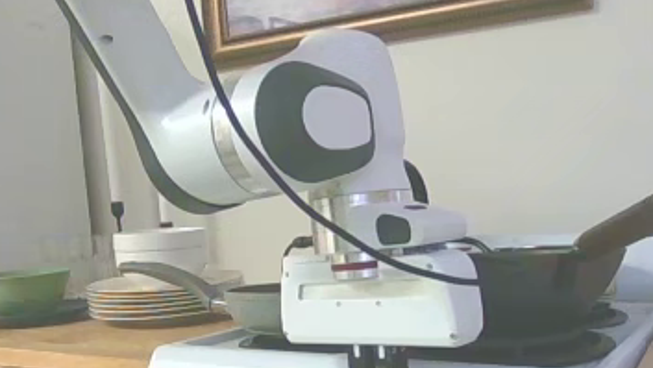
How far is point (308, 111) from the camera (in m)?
0.50
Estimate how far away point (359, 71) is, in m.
0.56
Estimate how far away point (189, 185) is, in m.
0.56
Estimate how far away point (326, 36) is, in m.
0.57
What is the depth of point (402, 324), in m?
0.58
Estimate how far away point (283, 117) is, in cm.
49.1
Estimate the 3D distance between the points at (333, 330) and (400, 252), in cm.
10.8
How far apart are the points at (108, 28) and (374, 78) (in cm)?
19.6
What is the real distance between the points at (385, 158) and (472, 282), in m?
0.12
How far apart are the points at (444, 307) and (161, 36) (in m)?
0.29
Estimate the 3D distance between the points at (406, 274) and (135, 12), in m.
0.28
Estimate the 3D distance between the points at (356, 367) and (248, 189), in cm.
18.4
